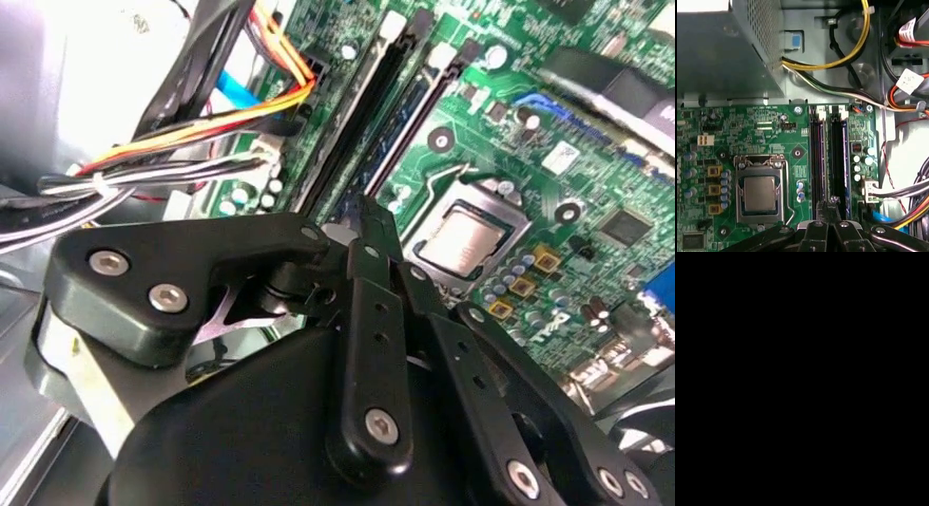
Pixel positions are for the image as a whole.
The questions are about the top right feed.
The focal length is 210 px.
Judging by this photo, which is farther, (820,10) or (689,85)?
(820,10)

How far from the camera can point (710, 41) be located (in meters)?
0.10

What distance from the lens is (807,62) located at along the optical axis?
227mm

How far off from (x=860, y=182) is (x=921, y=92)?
101 millimetres

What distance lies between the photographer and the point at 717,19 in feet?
0.26

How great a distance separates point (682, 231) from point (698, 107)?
0.407 ft

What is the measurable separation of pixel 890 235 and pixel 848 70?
17.3cm

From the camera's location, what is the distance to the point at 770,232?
0.305 feet

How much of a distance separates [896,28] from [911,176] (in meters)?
0.15

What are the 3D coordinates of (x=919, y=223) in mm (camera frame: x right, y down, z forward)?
(90, 76, 154)

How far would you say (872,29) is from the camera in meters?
0.23

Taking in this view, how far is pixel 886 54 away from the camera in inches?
8.56

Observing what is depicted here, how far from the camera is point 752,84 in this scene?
0.17m

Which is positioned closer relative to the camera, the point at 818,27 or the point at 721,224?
the point at 721,224

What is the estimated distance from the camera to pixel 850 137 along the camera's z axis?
0.21 m

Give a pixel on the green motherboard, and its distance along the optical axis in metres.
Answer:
(752,132), 0.214 metres

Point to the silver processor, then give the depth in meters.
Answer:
(760, 195), 0.203 meters

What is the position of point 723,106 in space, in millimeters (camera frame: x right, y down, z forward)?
(-80, -20, 217)
